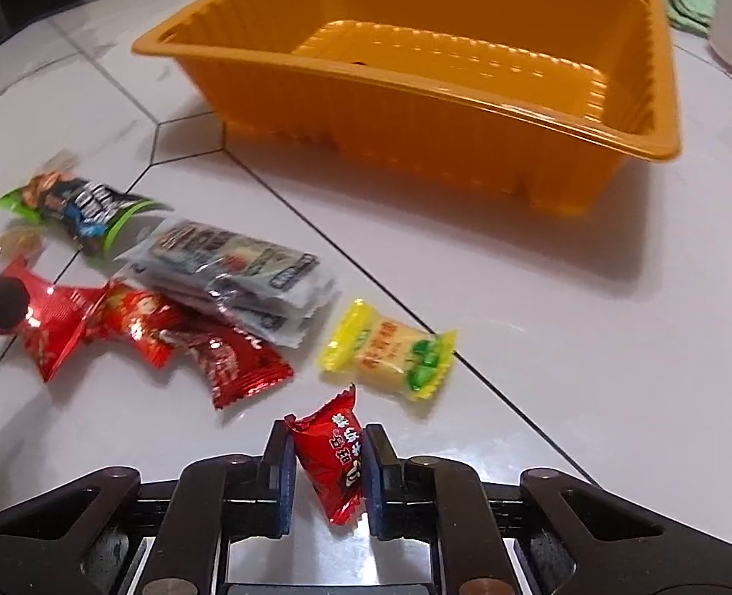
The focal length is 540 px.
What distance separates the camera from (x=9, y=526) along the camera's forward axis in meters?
0.062

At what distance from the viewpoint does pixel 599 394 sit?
0.640 feet

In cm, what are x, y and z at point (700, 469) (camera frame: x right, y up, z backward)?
(13.0, -6.5, -17.2)

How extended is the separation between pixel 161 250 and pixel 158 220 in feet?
0.103

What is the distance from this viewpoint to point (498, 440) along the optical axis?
0.615 feet

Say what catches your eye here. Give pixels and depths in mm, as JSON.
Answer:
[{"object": "pale grey round desk", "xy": [580, 313], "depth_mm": 219}]

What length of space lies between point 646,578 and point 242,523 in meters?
0.066

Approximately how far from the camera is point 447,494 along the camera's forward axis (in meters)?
0.084

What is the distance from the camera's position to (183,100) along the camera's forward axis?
0.339 metres

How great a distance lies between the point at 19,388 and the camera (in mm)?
207

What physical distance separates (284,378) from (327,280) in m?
0.045

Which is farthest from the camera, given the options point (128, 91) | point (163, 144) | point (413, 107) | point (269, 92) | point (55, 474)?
point (128, 91)

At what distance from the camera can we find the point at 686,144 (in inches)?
11.38

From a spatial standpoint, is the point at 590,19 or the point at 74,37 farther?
the point at 74,37

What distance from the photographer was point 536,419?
0.627 feet

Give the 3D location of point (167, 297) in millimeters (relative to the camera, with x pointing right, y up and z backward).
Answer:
(-81, 0, -211)

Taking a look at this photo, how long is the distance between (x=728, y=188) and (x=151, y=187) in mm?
337

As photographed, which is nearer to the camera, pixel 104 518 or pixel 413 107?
pixel 104 518
